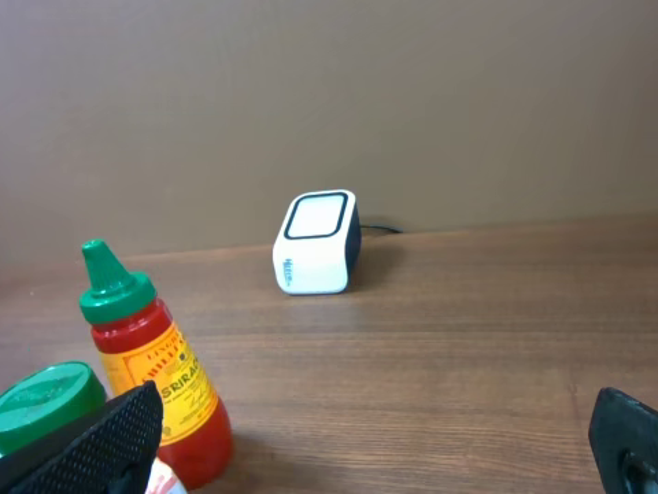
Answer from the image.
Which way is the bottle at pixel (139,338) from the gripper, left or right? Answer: left
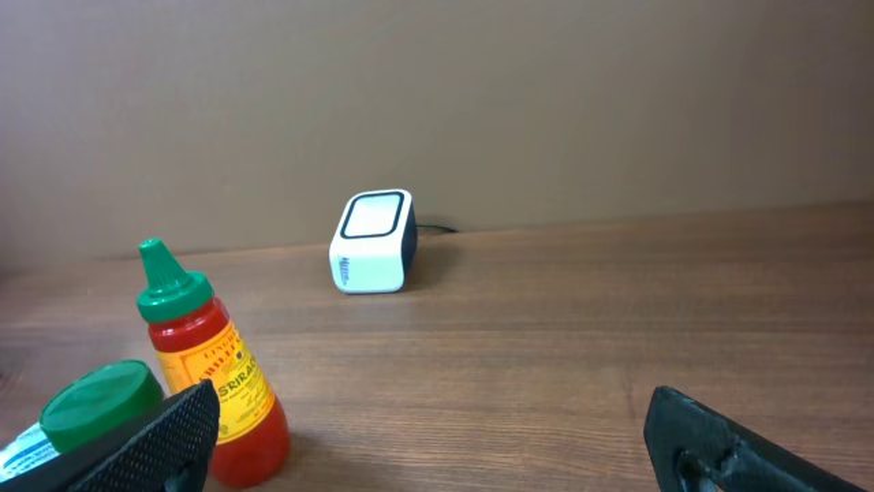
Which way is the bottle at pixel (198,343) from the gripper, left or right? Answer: left
